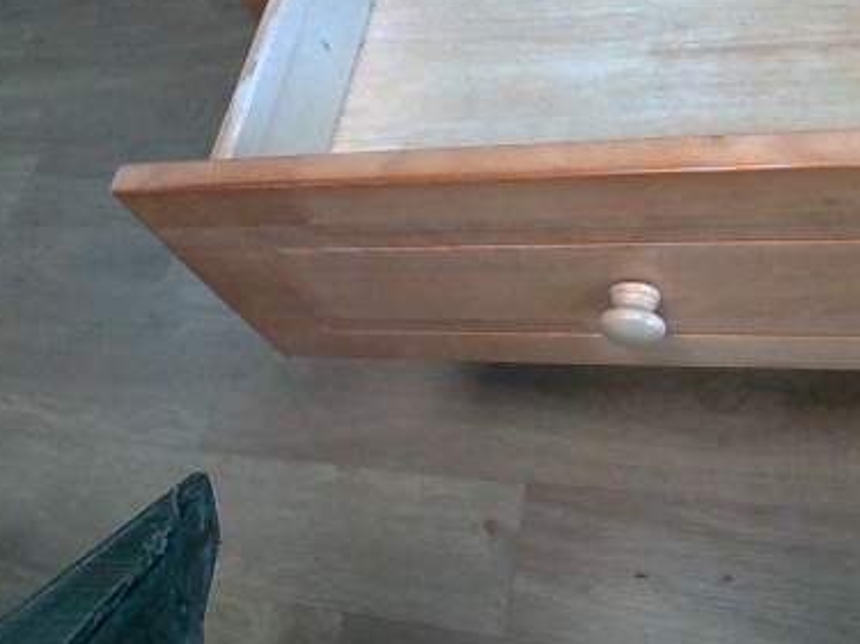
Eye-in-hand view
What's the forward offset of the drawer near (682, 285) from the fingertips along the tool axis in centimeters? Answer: I'd say 21.5 centimetres.
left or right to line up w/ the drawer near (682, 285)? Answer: Right, I think.
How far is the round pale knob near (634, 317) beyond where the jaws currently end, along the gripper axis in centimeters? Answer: Approx. 20.2 centimetres.
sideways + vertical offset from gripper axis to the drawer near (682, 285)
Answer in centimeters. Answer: Shift 5.8 centimetres right and 9.5 centimetres down.
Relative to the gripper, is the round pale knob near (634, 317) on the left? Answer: nope
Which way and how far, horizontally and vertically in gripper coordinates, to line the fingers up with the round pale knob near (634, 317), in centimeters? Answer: Move 3.9 centimetres right and 10.1 centimetres down.
